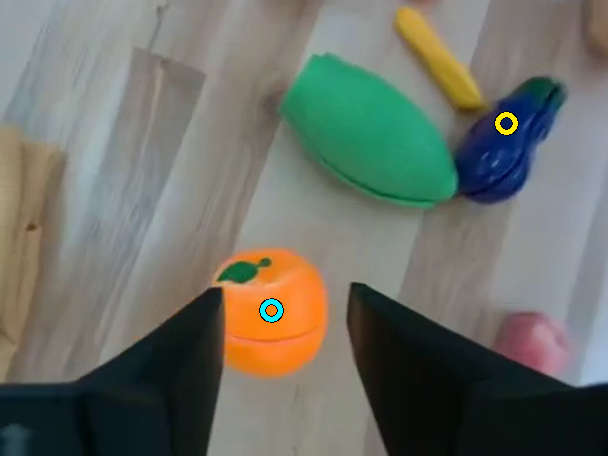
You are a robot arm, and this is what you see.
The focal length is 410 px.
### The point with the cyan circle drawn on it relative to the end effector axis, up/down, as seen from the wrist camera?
1.1 inches down.

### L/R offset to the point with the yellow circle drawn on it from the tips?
4.5 inches right.

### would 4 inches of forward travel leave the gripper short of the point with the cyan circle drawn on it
Nope.

